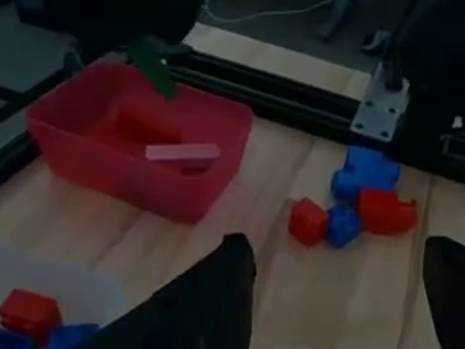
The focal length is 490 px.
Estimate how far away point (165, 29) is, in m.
0.273
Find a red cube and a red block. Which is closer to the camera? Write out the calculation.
Red cube: pixel (30, 316), depth ≈ 32.8 cm
Red block: pixel (308, 216), depth ≈ 44.4 cm
Compare the depths: 32.8 < 44.4
Closer to the camera: red cube
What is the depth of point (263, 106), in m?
0.597
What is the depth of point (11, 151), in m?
0.468
